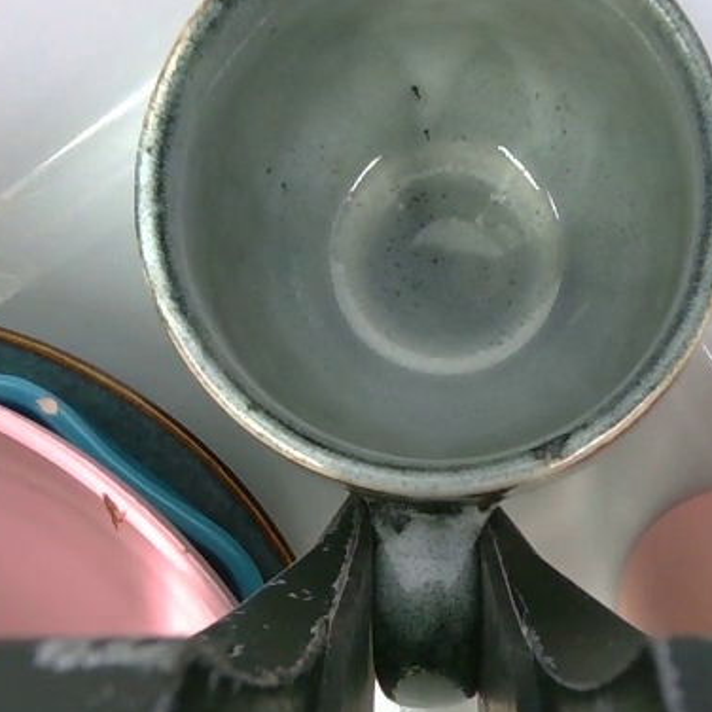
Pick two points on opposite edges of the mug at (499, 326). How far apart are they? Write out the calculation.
Real size ≈ 7.1 cm
Opposite edges: (167, 326), (703, 326)
Size in pixels = 703 - 167 = 536 px
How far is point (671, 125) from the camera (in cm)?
10.7
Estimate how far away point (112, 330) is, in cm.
18.4
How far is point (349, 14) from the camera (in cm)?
11.4
